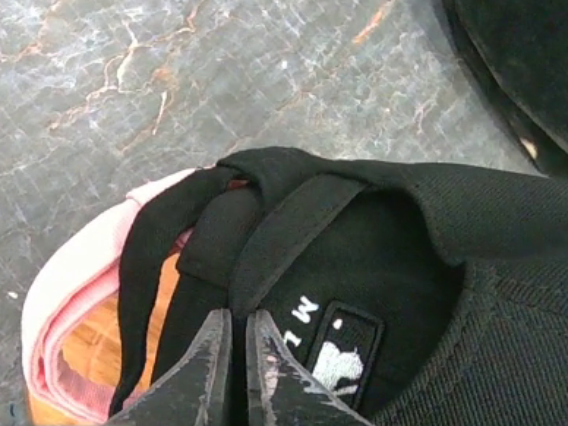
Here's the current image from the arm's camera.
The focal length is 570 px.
camera depth of the surface at (499,273): 0.145 meters.
closest between the surface at (343,81) and the surface at (564,280): The surface at (564,280).
closer: the surface at (461,422) or the surface at (488,207): The surface at (461,422).
estimated depth of the surface at (376,360): 0.141 meters.
sensor-to-surface at (434,270) distance: 0.155 meters.
estimated 3D distance, the surface at (461,422) to the surface at (499,273): 0.040 meters.
true distance the surface at (343,81) to the surface at (376,360): 0.382 meters.
